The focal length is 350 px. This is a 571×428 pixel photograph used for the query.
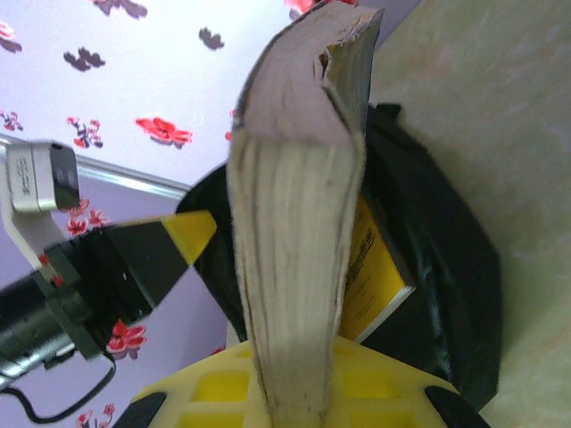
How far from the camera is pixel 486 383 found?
0.250 m

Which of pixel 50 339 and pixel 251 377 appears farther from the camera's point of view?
pixel 50 339

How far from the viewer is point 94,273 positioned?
20.6 centimetres

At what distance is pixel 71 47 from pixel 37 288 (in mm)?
527

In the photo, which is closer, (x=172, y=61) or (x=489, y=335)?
(x=489, y=335)

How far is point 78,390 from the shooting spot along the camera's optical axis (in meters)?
0.679

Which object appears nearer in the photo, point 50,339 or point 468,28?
point 50,339

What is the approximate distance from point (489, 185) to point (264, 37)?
0.408 metres

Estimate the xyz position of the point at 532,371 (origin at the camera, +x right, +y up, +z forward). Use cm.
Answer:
(17.4, -11.2, 24.6)

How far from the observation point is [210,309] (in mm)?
871

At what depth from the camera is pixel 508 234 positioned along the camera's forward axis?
0.931 ft

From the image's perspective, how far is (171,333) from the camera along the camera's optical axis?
2.640 feet

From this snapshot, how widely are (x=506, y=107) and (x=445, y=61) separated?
0.112 meters

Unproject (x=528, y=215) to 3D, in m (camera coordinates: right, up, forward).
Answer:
(0.191, -0.001, 0.273)

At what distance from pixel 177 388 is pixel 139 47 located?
0.628m

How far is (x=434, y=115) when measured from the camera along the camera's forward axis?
386mm

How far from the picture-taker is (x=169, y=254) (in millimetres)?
219

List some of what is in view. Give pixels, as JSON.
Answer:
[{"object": "bag", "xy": [446, 267]}, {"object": "yellow book", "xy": [375, 267]}]
